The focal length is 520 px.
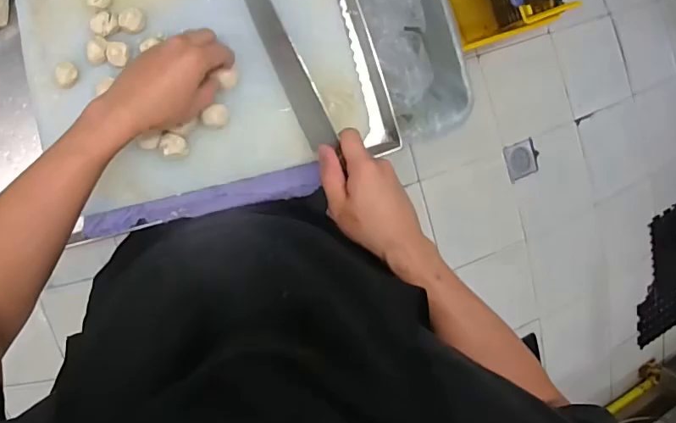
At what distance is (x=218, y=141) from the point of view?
0.577 m

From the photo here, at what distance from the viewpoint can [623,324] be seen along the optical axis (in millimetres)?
1767

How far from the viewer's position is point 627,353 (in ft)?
5.797

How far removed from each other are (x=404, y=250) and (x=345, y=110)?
186 millimetres

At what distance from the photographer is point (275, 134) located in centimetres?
57.9

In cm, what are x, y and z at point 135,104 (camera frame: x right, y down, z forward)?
(-18.6, -9.6, 44.6)

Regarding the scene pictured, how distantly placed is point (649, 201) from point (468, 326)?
5.499ft

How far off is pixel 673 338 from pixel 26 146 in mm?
2270

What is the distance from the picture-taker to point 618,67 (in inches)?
64.58

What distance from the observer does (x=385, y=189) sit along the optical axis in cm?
50.9

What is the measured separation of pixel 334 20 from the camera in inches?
23.24

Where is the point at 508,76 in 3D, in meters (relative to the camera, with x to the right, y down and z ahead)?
(0.559, -0.409, 1.581)

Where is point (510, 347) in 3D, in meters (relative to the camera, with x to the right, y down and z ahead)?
(0.162, 0.131, 0.460)

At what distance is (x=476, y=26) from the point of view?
54.87 inches

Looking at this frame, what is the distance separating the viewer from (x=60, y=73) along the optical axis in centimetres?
52.3
